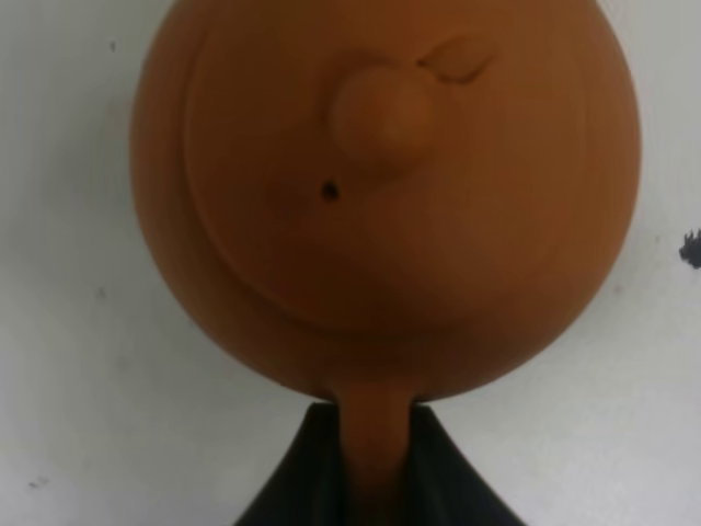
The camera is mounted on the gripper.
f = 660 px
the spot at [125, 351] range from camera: 17.7 cm.
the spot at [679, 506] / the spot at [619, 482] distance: 1.5 cm.
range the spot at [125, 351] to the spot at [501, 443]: 9.9 cm.
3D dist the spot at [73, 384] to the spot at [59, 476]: 2.5 cm.
